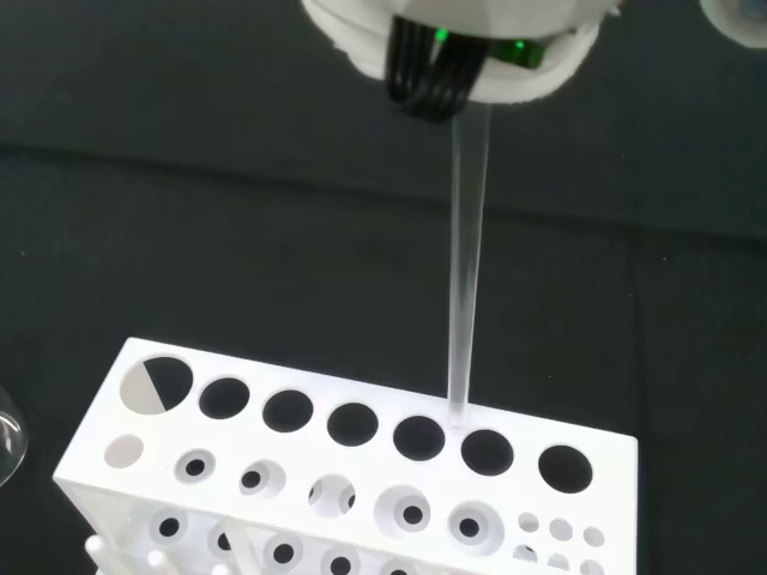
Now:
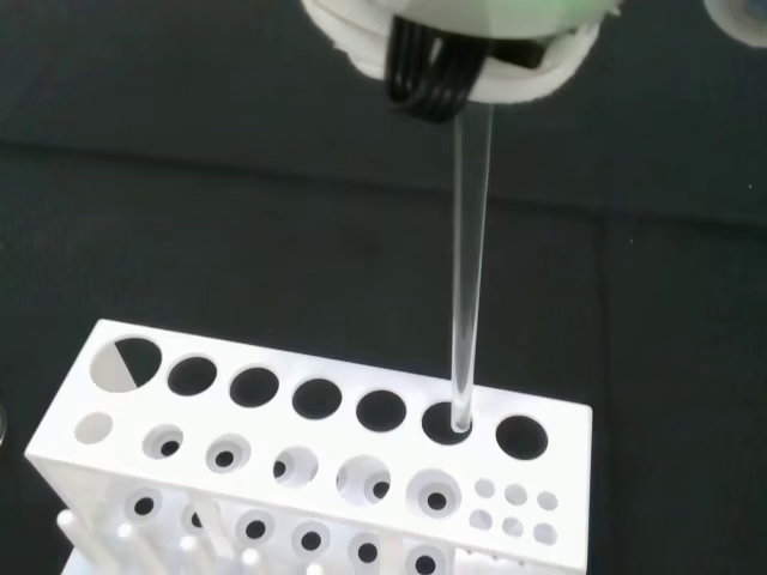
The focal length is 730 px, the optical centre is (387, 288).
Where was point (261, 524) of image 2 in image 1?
[289, 547]
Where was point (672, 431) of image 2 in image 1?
[710, 457]
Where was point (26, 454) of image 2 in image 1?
[55, 478]
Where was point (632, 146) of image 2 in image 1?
[663, 160]
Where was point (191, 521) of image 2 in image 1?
[217, 543]
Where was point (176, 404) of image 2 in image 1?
[208, 427]
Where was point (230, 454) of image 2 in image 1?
[257, 474]
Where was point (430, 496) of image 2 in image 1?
[462, 522]
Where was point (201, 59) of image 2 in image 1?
[224, 65]
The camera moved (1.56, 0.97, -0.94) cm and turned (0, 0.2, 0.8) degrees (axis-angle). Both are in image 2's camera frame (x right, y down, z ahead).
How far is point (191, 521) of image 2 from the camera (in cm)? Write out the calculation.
In image 1: (217, 543)
Lens distortion: small
Corrected for the turn = (217, 543) rotated by (0, -0.2, -0.8) degrees = (218, 546)
Disparity in x = 218 - 191 = 27 px
Pixels from centre = 218 - 387 = -169 px
Depth = (focal length * move right - pixels from centre * move ahead) / disparity = (730 * 1.56 - (-169) * (-0.94)) / 27 = (1138.8 - 158.86) / 27 = 979.94 / 27 = 36.3 cm
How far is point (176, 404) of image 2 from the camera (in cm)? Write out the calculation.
In image 1: (208, 427)
Lens distortion: small
Corrected for the turn = (208, 427) rotated by (0, -0.2, -0.8) degrees = (207, 430)
Disparity in x = 207 - 176 = 31 px
Pixels from centre = 207 - 387 = -180 px
Depth = (focal length * move right - pixels from centre * move ahead) / disparity = (730 * 1.56 - (-180) * (-0.94)) / 31 = (1138.8 - 169.2) / 31 = 969.6 / 31 = 31.3 cm
